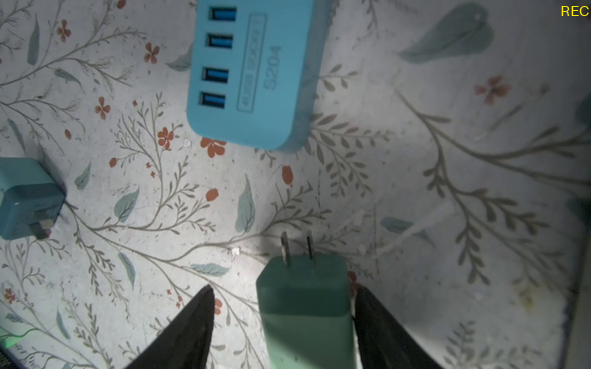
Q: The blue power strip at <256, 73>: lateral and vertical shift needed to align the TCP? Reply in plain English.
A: I'd say 1.0 centimeters to the left and 8.6 centimeters up.
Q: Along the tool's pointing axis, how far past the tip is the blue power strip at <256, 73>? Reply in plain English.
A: Around 2.8 centimeters forward.
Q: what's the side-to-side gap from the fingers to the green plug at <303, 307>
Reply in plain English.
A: Roughly 0.9 centimeters to the right.
